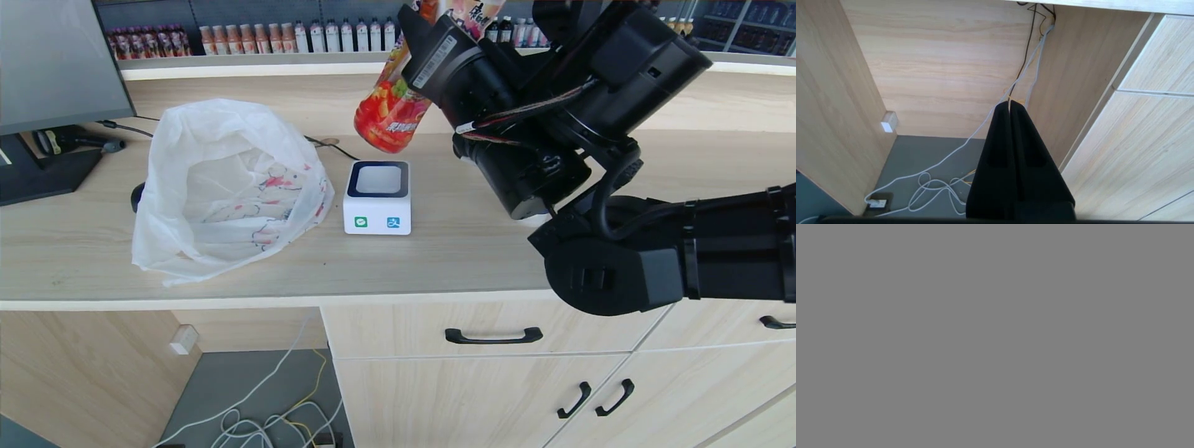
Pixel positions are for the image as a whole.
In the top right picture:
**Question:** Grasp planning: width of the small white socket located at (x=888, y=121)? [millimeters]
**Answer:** 79 millimeters

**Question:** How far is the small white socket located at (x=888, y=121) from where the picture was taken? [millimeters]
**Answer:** 993 millimeters

